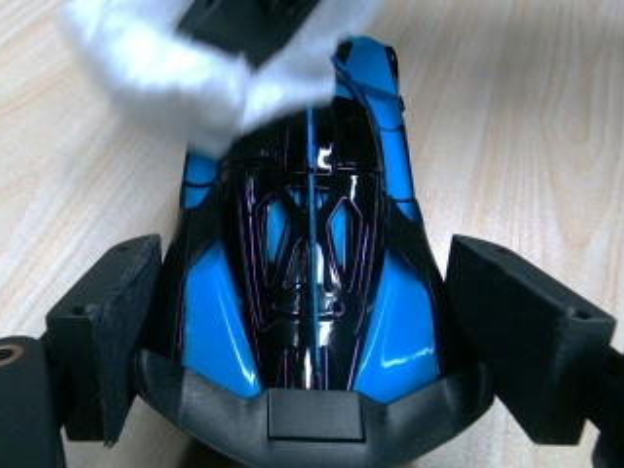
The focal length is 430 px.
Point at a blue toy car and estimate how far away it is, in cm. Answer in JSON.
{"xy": [309, 365], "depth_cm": 7.2}
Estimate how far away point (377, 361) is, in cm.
7.4
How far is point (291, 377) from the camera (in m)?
0.072
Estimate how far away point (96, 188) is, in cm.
13.3
